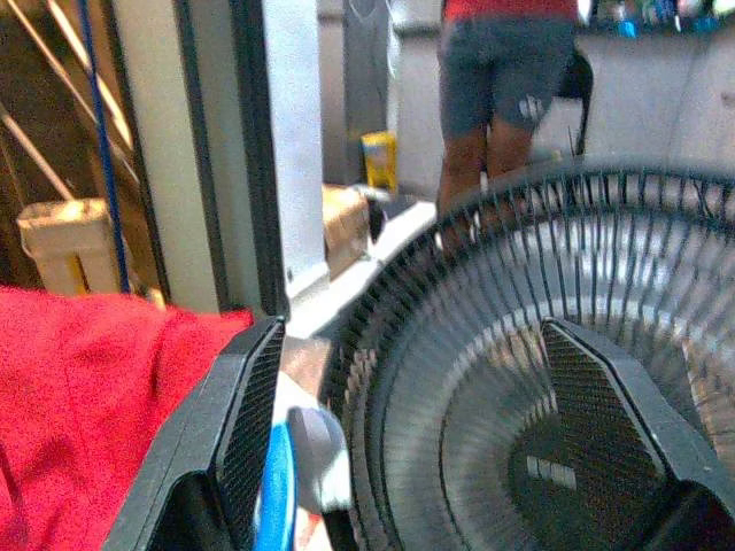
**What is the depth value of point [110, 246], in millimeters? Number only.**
1191

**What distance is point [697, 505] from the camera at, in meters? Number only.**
0.065

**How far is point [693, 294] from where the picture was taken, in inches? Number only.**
9.1

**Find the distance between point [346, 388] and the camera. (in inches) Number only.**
12.1

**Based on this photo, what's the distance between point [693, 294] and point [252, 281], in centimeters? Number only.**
102.1

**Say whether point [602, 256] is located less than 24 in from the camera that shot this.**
Yes

